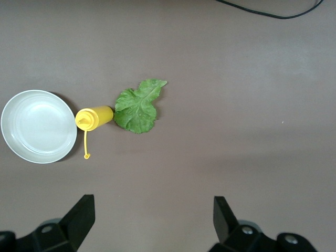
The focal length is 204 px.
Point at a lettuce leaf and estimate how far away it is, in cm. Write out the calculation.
Pixel: (137, 105)
Edges: (129, 131), (144, 80)
Size in pixels = √((144 - 129)² + (131 - 80)²) = 53 px
True size ≈ 14.1 cm
Depth = focal length × true size / size in pixels = 204 × 14.1 / 53 = 54.3 cm
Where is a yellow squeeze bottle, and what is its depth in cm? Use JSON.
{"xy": [94, 118], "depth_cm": 41.4}
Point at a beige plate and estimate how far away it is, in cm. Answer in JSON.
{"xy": [38, 126], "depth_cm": 55.1}
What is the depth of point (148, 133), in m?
0.564
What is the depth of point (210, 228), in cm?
61.3
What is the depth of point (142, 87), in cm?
53.3
